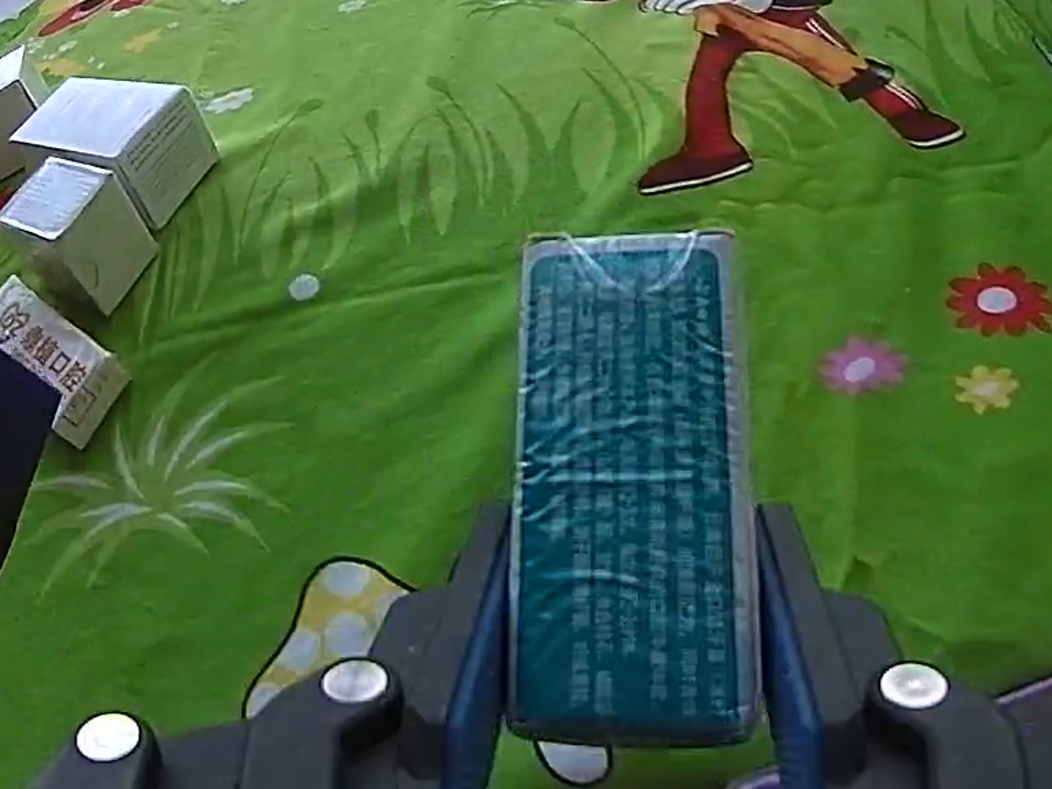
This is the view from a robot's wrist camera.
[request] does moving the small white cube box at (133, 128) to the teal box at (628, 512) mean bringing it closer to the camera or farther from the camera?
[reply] closer
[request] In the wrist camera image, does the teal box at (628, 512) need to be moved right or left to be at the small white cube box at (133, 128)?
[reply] left
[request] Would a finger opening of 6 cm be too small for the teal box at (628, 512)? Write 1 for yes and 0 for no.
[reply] 0
